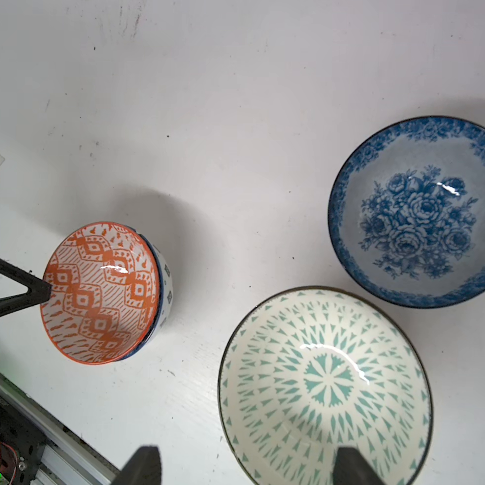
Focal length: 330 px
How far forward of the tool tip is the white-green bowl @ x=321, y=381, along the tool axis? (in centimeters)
about 11.2 centimeters
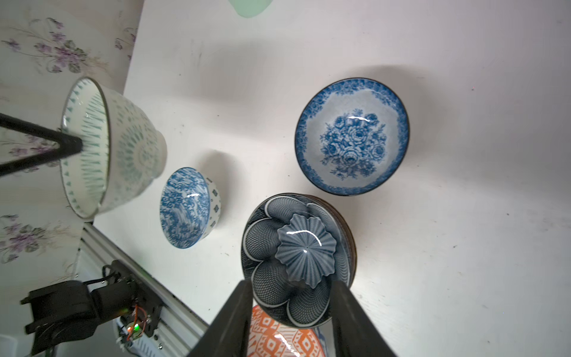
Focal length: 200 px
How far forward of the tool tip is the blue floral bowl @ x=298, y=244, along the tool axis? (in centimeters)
about 11.0 centimeters
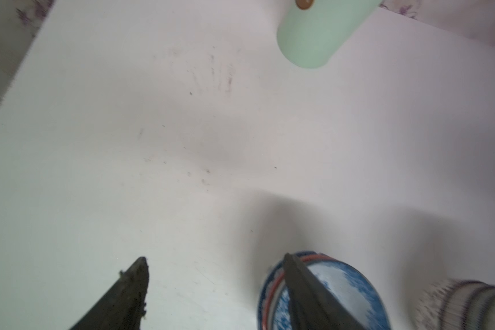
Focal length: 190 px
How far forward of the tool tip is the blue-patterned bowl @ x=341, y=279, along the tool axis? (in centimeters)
about 5.7 centimeters
